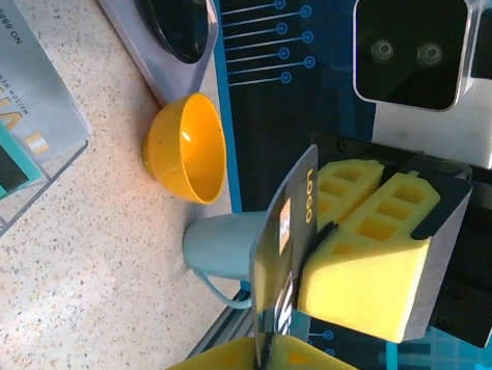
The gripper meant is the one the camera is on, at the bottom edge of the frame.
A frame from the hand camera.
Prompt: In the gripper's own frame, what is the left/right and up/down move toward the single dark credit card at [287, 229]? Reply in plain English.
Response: 5 millimeters right and 29 millimeters up, then it's aligned.

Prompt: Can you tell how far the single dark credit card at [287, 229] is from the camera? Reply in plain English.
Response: I'd say 89 millimeters.

